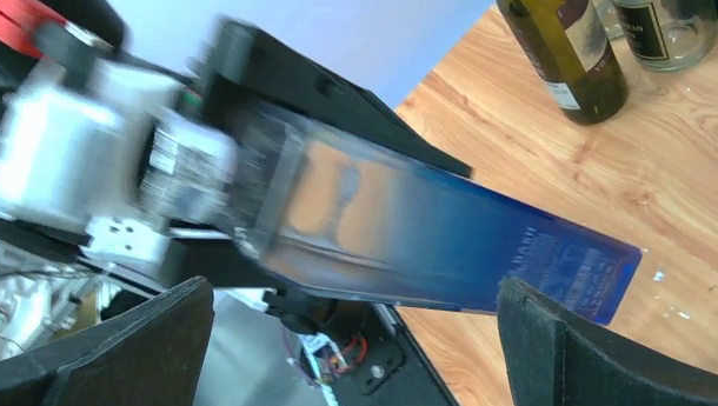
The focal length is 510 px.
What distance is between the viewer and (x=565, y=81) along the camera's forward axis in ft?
1.690

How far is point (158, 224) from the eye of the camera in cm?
16.6

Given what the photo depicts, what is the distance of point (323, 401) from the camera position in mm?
624

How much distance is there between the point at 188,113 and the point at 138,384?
119mm

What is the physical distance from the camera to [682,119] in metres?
0.504

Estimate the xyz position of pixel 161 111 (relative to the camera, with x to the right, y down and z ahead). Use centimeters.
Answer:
(-6.4, -3.0, 16.7)

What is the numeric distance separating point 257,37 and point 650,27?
1.490ft

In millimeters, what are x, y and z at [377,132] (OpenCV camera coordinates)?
(8, -31, 225)

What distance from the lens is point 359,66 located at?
80.1cm

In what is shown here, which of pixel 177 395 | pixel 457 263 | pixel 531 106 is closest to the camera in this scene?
pixel 177 395

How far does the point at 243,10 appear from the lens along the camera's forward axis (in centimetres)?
70.5

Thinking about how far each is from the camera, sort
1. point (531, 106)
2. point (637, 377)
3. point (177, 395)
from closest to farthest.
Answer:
point (637, 377) → point (177, 395) → point (531, 106)

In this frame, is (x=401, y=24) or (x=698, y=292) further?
(x=401, y=24)

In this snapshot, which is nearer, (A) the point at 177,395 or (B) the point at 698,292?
(A) the point at 177,395

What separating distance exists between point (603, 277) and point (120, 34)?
29.7cm

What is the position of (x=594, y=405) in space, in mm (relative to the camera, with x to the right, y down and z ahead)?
(39, 34, 81)

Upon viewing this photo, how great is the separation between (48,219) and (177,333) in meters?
0.067

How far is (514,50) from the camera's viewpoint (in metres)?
0.710

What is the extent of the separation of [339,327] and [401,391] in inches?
4.17

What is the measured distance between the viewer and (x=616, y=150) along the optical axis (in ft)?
1.756

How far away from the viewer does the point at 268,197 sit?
0.167 m

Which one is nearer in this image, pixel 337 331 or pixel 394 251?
pixel 394 251

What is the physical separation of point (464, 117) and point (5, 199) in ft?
2.049
